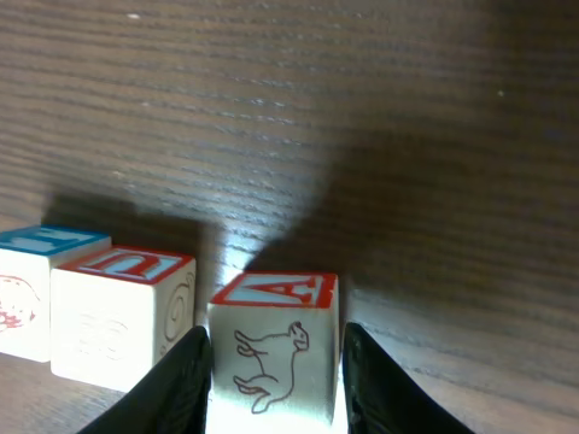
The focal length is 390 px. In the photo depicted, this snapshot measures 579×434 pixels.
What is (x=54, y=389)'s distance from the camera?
14.0cm

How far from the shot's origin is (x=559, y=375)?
0.361 feet

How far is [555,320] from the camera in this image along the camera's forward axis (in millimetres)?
108

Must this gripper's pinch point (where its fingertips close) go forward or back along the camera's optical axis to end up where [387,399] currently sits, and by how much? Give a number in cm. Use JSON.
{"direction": "back", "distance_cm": 3.2}

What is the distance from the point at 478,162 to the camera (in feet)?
0.35

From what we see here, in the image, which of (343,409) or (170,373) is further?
(343,409)

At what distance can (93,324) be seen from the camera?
0.10 meters

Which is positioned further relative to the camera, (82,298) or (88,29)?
(88,29)

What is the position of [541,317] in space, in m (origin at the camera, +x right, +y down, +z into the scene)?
(0.068, 0.027, 0.109)

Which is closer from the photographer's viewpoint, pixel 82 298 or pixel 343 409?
pixel 82 298

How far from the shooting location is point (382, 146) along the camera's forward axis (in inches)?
4.32

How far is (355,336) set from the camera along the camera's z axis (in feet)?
0.28

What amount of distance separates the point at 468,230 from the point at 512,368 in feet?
0.13

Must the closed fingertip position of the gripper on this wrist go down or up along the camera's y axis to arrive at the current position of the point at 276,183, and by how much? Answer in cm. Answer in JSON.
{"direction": "up", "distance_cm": 4.4}

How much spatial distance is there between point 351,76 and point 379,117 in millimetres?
14

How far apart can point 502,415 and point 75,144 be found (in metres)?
0.15

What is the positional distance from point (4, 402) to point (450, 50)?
19.7cm

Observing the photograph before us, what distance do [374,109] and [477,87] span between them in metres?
0.03

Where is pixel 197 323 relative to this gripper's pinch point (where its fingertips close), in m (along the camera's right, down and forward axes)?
(-0.025, 0.000, 0.032)

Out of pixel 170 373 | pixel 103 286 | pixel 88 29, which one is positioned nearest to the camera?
pixel 170 373

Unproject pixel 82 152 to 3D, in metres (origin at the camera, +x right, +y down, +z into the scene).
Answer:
(-0.068, -0.021, 0.125)

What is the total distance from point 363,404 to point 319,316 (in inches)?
0.75

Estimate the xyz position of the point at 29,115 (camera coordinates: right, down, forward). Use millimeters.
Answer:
(-88, -35, 127)

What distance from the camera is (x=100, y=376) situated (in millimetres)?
100

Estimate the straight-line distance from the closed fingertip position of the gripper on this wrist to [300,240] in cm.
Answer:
3.6

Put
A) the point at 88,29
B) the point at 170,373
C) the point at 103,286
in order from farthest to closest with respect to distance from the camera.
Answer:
the point at 88,29 → the point at 103,286 → the point at 170,373

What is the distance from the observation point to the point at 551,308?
0.11 m
